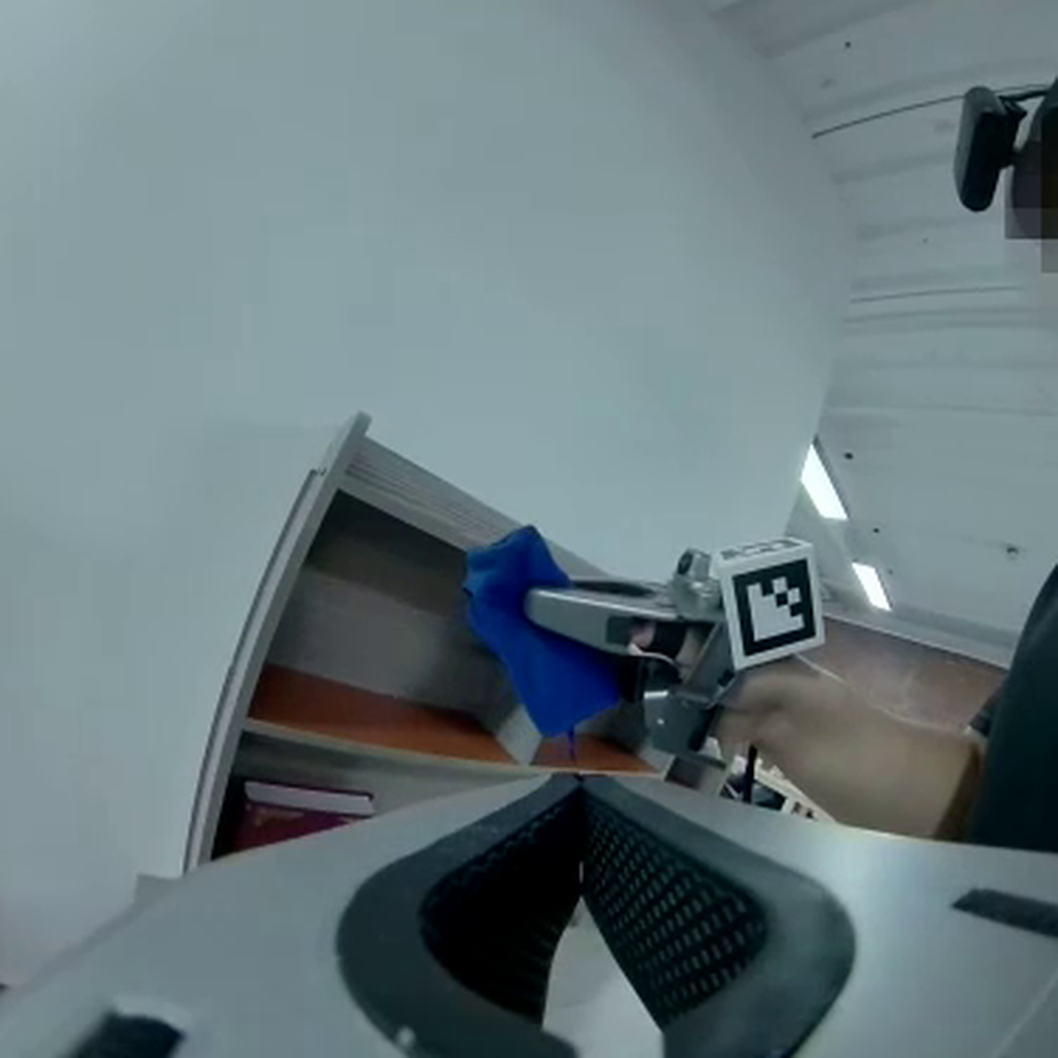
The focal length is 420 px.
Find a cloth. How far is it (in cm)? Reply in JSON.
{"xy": [524, 631], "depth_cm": 28.7}
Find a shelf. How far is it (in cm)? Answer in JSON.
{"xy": [350, 671], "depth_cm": 45.2}
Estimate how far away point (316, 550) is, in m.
0.404
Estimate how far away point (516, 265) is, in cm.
47.8
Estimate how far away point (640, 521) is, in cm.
69.7
